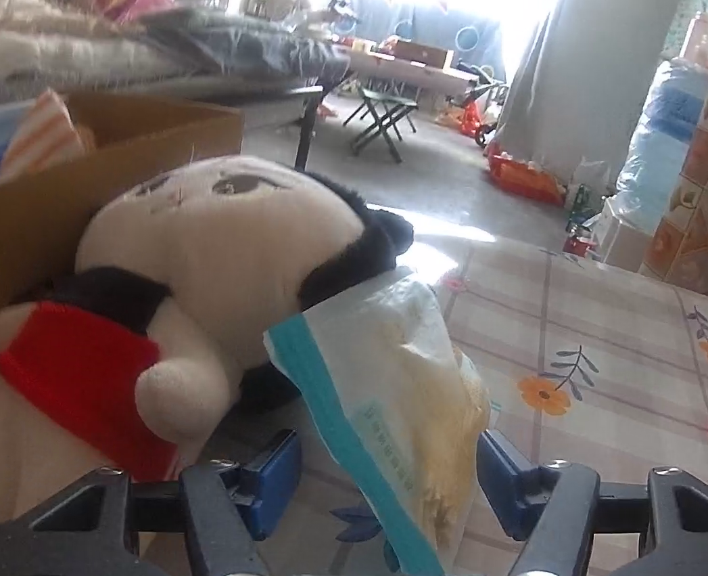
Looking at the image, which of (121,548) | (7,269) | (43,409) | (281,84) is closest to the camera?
(121,548)

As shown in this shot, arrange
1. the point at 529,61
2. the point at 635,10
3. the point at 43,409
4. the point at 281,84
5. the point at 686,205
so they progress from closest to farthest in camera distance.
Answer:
the point at 43,409, the point at 686,205, the point at 281,84, the point at 635,10, the point at 529,61

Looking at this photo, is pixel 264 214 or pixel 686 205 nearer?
pixel 264 214

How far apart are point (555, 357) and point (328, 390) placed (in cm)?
21.6

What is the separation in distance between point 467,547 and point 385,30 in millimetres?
4007

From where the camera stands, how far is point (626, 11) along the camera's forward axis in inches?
76.69

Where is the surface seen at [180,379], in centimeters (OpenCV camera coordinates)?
(-4.5, 2.3, 12.4)

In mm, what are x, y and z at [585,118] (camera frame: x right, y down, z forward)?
(1126, -860, 2225)

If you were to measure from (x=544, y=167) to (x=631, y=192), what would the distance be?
4.865ft

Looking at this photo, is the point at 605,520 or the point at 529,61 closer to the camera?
the point at 605,520

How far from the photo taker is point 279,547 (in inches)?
6.50

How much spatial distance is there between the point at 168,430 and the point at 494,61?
12.694ft

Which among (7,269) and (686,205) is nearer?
(7,269)

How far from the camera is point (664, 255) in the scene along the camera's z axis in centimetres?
79.2

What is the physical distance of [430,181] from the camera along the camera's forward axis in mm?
2133

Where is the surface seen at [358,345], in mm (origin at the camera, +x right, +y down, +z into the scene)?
(2, 19, 170)

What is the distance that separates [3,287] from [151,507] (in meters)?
0.15

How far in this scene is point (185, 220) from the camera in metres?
0.17

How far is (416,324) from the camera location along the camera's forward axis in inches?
7.71

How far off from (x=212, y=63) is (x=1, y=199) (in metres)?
0.85

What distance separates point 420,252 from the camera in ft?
1.38

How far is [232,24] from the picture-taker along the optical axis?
996 millimetres

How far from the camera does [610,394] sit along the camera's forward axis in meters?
0.29
